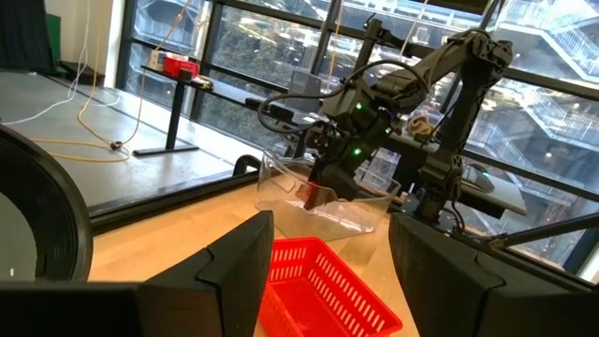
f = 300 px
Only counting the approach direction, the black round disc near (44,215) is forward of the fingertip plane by 0.035 metres.
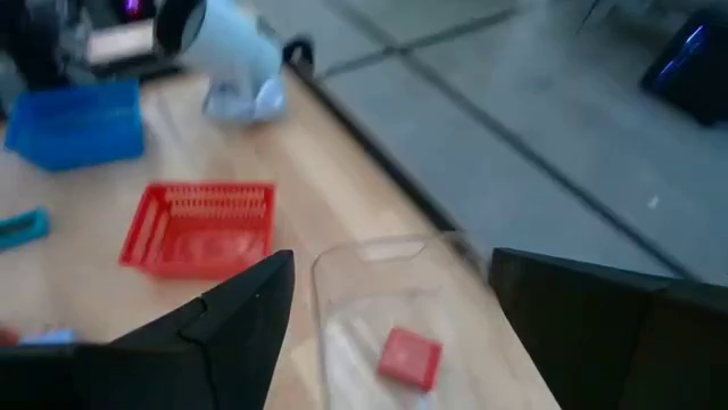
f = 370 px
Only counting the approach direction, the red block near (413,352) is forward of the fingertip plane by 0.202 metres.
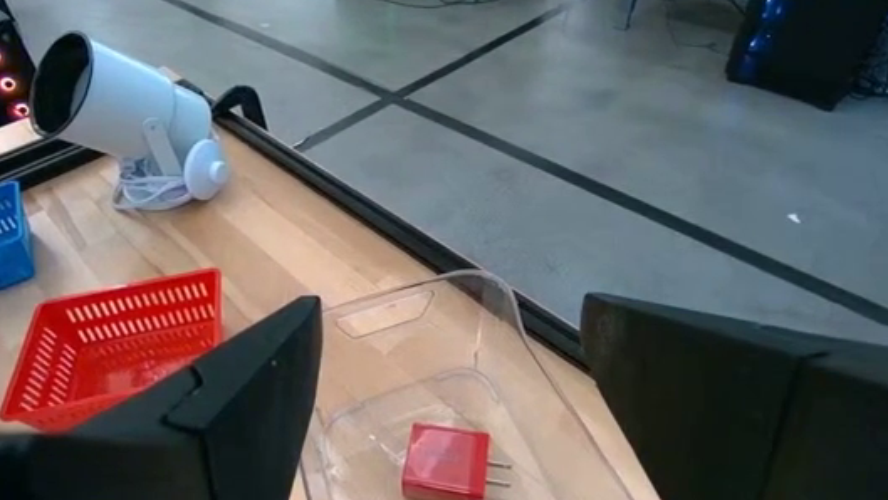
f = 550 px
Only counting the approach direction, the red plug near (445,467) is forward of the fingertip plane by 0.194 metres.
